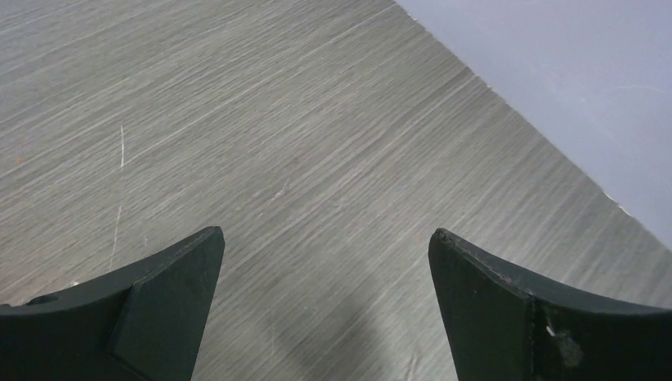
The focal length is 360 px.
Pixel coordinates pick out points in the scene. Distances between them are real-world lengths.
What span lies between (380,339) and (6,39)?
29.2 cm

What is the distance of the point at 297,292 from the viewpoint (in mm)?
191

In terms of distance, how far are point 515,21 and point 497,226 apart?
145mm

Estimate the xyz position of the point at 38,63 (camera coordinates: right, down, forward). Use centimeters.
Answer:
(-18.6, -7.9, 21.8)

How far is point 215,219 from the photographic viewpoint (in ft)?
0.651

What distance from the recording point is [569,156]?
26.1 centimetres

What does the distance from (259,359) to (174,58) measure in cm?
19.6

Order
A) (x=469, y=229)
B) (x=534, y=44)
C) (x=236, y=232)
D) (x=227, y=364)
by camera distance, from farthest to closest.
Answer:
(x=534, y=44), (x=469, y=229), (x=236, y=232), (x=227, y=364)

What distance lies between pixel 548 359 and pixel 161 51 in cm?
26.4

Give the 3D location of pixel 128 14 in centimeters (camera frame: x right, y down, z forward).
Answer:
(-14.5, -12.3, 24.5)

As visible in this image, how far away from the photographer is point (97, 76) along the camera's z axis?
0.221 metres

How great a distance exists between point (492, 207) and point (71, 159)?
255mm

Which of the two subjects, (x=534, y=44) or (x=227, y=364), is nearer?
(x=227, y=364)

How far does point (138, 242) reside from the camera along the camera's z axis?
0.186 meters

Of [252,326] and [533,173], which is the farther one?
[533,173]

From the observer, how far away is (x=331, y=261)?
20.0 cm

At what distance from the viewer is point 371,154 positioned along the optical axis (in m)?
0.233

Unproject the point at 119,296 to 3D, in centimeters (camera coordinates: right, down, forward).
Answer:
(-4.8, 2.4, 7.7)

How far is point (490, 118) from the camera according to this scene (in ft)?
0.861

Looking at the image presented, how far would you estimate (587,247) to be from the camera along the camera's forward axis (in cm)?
23.2

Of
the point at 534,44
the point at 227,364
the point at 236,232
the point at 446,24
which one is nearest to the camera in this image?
the point at 227,364

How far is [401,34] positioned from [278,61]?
0.335 feet
